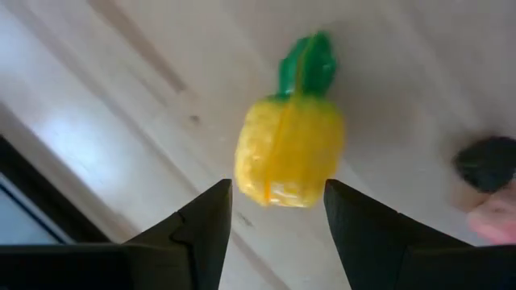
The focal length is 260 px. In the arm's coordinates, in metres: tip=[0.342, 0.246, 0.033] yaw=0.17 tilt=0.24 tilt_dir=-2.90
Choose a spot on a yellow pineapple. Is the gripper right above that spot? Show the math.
Yellow pineapple: pixel (290, 149)
Where the gripper would land: (284, 191)
Offset right in the picture ≈ 0.002 m
Offset up in the picture ≈ 0.019 m
Picture right, in the arm's axes = (cos(yaw), sin(yaw)) = (cos(0.17), sin(0.17)) = (0.986, 0.169)
Picture up, in the arm's axes = (-sin(yaw), cos(yaw)) = (-0.169, 0.986)
Move = offset right × picture right + offset up × picture up = 0.002 × (0.986, 0.169) + 0.019 × (-0.169, 0.986) = (-0.001, 0.019) m
New position = tip + move = (0.342, 0.246) + (-0.001, 0.019) = (0.341, 0.265) m
Distance to move = √((-0.001)² + 0.019²) = 0.019 m
Lined up (within 0.02 m)? 0.019 < 0.02, so yes
